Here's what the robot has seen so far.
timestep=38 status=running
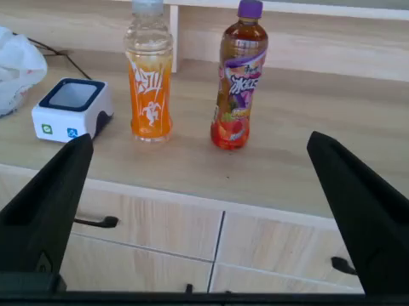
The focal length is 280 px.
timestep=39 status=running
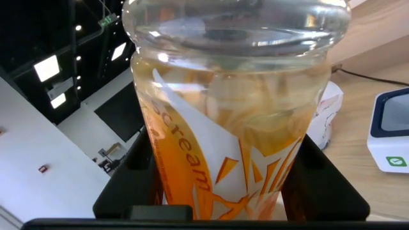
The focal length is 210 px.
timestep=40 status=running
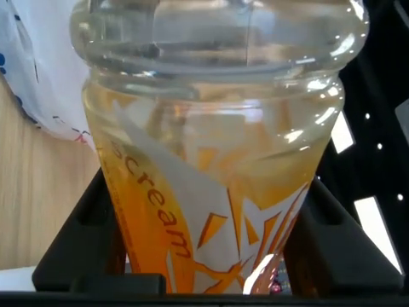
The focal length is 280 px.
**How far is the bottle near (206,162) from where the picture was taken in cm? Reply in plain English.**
The bottle near (206,162) sits 6.3 centimeters from the camera.

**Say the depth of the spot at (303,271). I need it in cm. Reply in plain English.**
Judging by eye, the spot at (303,271) is 7.9 centimeters from the camera.

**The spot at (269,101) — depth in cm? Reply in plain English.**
Seen from the camera, the spot at (269,101) lies at a depth of 6.4 centimeters.

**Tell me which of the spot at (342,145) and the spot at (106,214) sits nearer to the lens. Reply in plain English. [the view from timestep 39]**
From the camera's viewpoint, the closer of the spot at (342,145) and the spot at (106,214) is the spot at (106,214).

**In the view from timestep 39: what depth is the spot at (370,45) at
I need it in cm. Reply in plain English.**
The camera sees the spot at (370,45) at a depth of 58.5 centimeters.

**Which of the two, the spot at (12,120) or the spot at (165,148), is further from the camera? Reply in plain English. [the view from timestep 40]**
Measured from the camera, the farther of the spot at (12,120) and the spot at (165,148) is the spot at (12,120).

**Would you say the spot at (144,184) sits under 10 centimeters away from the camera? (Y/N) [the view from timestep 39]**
Y

